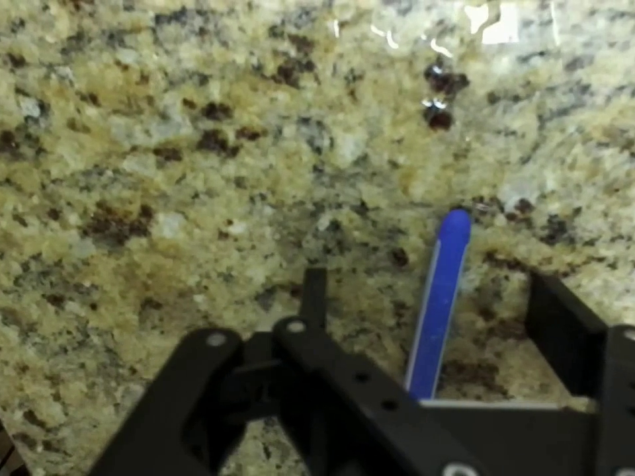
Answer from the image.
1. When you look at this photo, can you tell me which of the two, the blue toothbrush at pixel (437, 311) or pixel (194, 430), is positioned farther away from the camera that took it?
the blue toothbrush at pixel (437, 311)
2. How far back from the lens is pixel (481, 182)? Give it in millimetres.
152 millimetres
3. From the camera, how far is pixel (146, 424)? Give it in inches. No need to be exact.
3 inches
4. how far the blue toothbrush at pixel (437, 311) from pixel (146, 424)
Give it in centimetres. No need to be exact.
10 centimetres
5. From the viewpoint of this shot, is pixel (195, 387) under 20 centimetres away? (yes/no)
yes
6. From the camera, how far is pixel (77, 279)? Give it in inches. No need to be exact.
7 inches
